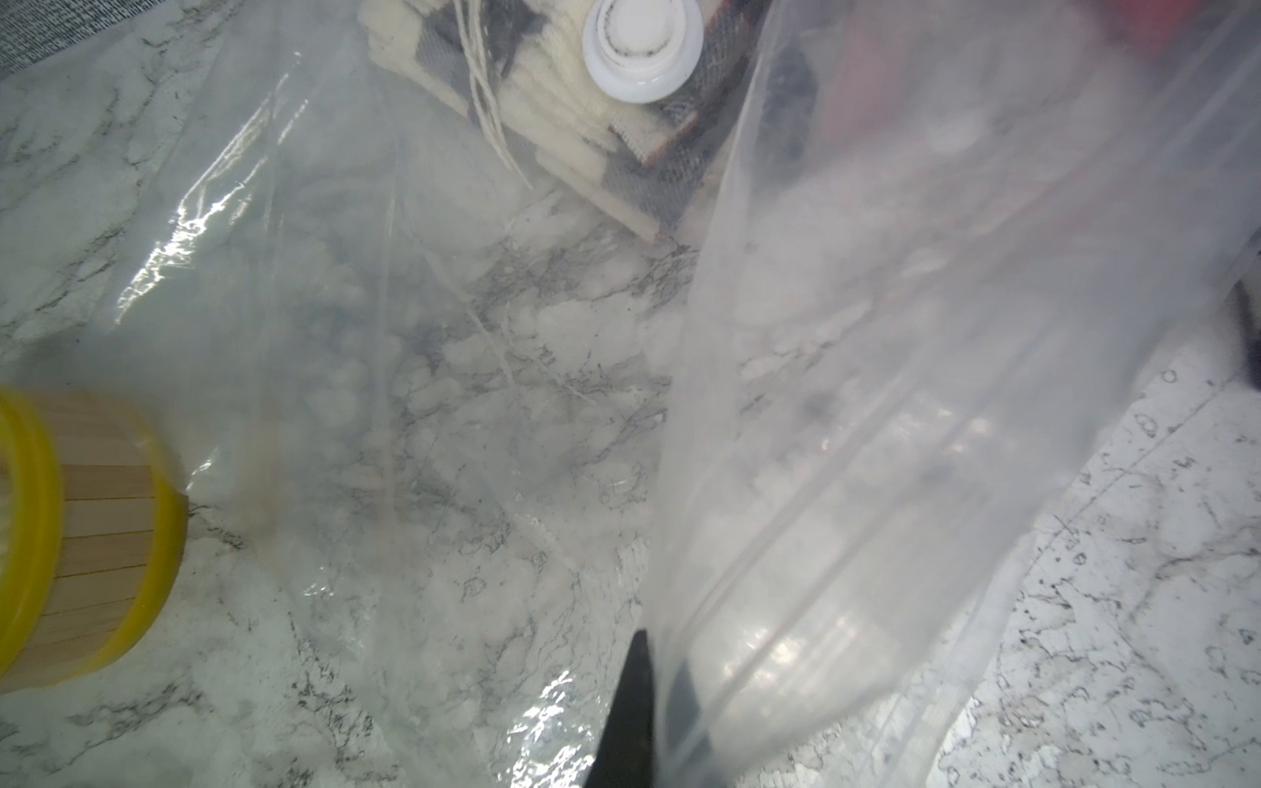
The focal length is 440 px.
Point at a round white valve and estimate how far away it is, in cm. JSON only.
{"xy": [641, 37], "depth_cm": 18.7}
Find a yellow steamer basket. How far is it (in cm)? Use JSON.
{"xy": [120, 559], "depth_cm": 23.4}
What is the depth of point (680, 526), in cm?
20.8
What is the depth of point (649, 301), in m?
0.22
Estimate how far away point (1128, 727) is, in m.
0.17
